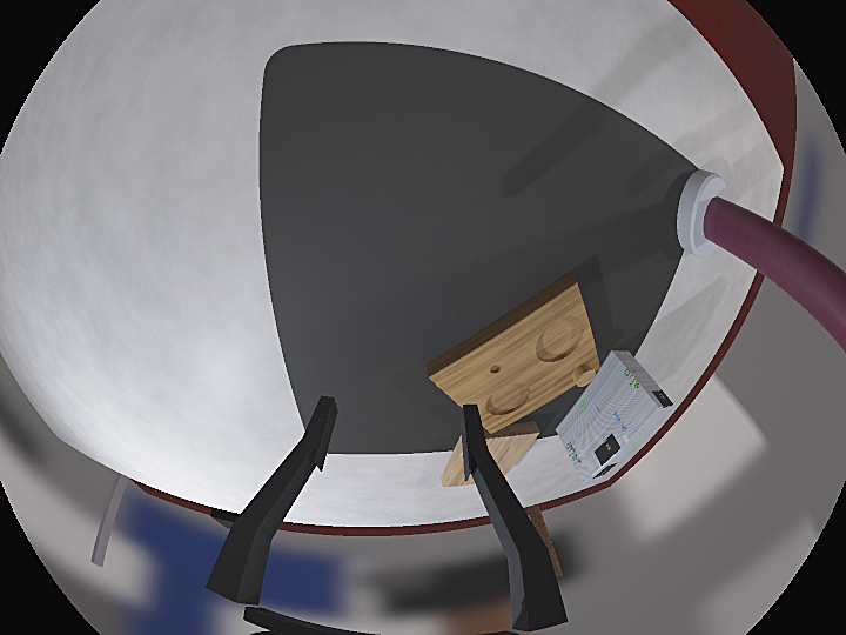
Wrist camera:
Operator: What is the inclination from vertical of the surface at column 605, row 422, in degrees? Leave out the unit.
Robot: 0
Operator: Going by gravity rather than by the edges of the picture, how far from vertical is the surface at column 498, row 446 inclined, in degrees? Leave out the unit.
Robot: 88
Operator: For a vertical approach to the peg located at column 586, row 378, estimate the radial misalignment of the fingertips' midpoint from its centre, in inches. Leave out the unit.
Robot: 7
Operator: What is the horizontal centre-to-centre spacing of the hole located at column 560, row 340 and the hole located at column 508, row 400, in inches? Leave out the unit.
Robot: 3
